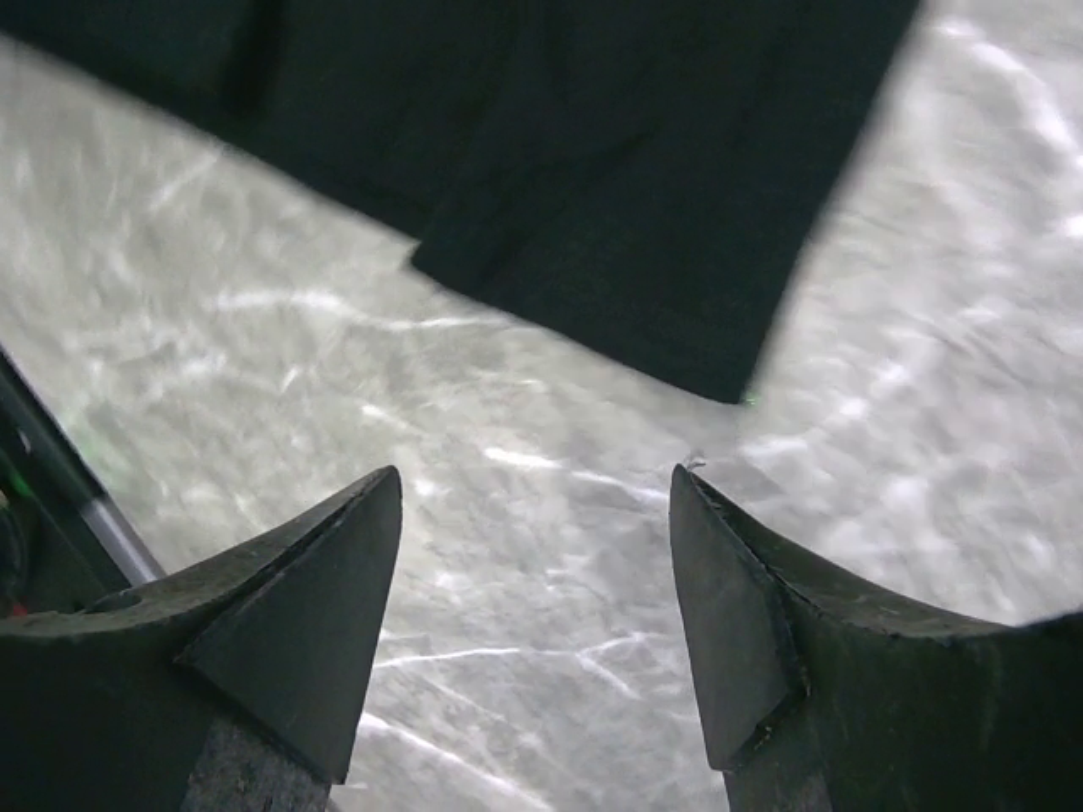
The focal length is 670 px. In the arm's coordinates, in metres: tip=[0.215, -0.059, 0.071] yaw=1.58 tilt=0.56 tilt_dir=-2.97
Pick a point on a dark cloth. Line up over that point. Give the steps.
Dark cloth: at (615, 170)
Where the gripper would land: (561, 396)
Offset right in the image ≈ 0.016 m
Offset up in the image ≈ 0.068 m
Image right, in the arm's axes = (cos(yaw), sin(yaw)) = (cos(1.58), sin(1.58)) = (-0.009, 1.000)
Image up, in the arm's axes = (-sin(yaw), cos(yaw)) = (-1.000, -0.009)
Move = offset right * image right + offset up * image up = 0.016 * (-0.009, 1.000) + 0.068 * (-1.000, -0.009) = (-0.068, 0.015) m
Target = tip + move = (0.215, -0.059) + (-0.068, 0.015) = (0.147, -0.044) m
Length of the move = sqrt((-0.068)^2 + 0.015^2) = 0.070 m
Lined up before the move (within 0.02 m)? 0.070 >= 0.02, so no
